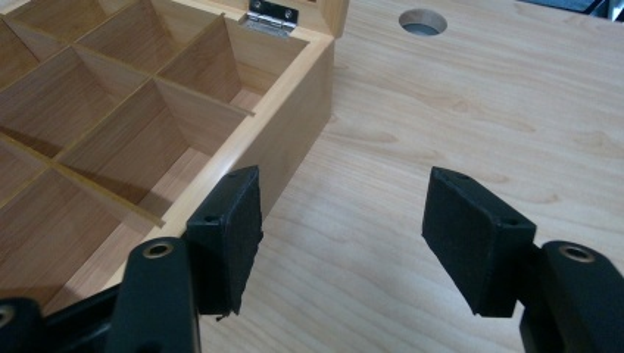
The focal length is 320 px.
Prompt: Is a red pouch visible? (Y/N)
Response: N

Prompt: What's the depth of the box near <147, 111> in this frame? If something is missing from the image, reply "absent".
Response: roughly 19.2 cm

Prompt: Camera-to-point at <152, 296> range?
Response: roughly 5.4 cm

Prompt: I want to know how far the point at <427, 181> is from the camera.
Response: roughly 22.8 cm

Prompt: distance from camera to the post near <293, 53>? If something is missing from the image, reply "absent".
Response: absent

